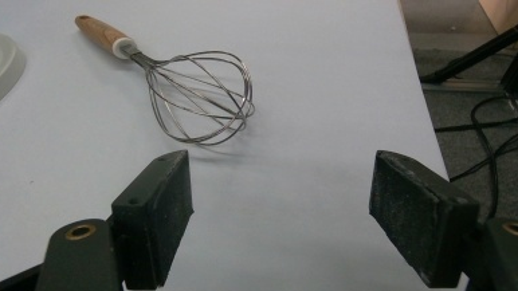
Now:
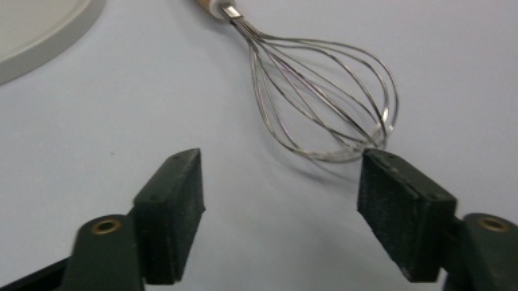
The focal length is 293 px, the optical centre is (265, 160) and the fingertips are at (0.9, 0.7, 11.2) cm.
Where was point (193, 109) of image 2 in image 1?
[104, 132]
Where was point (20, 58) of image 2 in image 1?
out of view
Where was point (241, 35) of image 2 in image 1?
[141, 67]
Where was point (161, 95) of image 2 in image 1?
[76, 128]
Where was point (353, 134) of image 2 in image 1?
[226, 114]
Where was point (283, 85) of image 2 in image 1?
[176, 96]
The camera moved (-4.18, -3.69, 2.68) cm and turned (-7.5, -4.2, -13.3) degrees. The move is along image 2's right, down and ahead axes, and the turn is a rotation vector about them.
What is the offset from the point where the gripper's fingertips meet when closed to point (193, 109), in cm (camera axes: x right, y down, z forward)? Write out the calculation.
Match in image 1: (104, 132)
Lens distortion: small
Without the rotation = (104, 132) rotated by (7.5, 4.2, 13.3) degrees = (142, 61)
Shift in x = 142 - 193 = -51 px
Pixels from centre = 142 - 265 = -123 px
Depth = (focal length * move right - pixels from centre * move ahead) / shift = (293 * (-4.18) - (-123) * 2.68) / (-51) = (-1224.74 - (-329.64)) / (-51) = -895.1 / (-51) = 17.6 cm
Right of the camera = (x - centre x) * depth / focal length = (193 - 265) * 17.6 / 293 = -4.3 cm
Down from the camera = (y - centre y) * depth / focal length = (109 - 160) * 17.6 / 293 = -3.1 cm
Offset = (right, down, depth) - fingertips = (-4.3, -3.1, 17.6) - (0.9, 0.7, 11.2) = (-5.2, -3.8, 6.4) cm
Would the fingertips close on that exact spot? no
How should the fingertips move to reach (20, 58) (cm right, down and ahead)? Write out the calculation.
Match in image 1: out of view, so can't triangulate
Estimated depth: about 18.5 cm
Right of the camera = (x - centre x) * depth / focal length = (20 - 265) * 18.5 / 293 = -15.5 cm
Down from the camera = (y - centre y) * depth / focal length = (58 - 160) * 18.5 / 293 = -6.4 cm
Offset = (right, down, depth) - fingertips = (-15.5, -6.4, 18.5) - (0.9, 0.7, 11.2) = (-16.4, -7.1, 7.3) cm
Would the fingertips close on that exact spot? no
